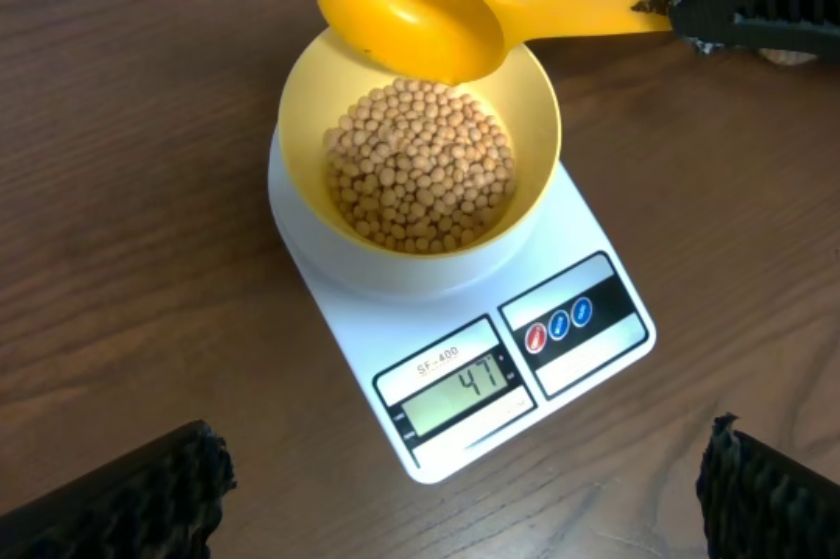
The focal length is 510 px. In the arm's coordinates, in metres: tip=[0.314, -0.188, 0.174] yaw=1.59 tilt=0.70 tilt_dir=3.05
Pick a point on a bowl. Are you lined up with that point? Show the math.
Bowl: at (301, 94)
Spot straight below the gripper: (434, 425)
Error right in the picture ≈ -0.062 m
Error up in the picture ≈ 0.139 m
Picture right, in the arm's axes = (cos(yaw), sin(yaw)) = (cos(1.59), sin(1.59)) = (-0.019, 1.000)
Picture up, in the arm's axes = (-sin(yaw), cos(yaw)) = (-1.000, -0.019)
Move = error right × picture right + error up × picture up = -0.062 × (-0.019, 1.000) + 0.139 × (-1.000, -0.019) = (-0.138, -0.065) m
Goal = tip + move = (0.314, -0.188) + (-0.138, -0.065) = (0.176, -0.253) m
Distance to move = √((-0.138)² + (-0.065)²) = 0.153 m
Lined up (within 0.02 m)? 0.153 ≥ 0.02, so no
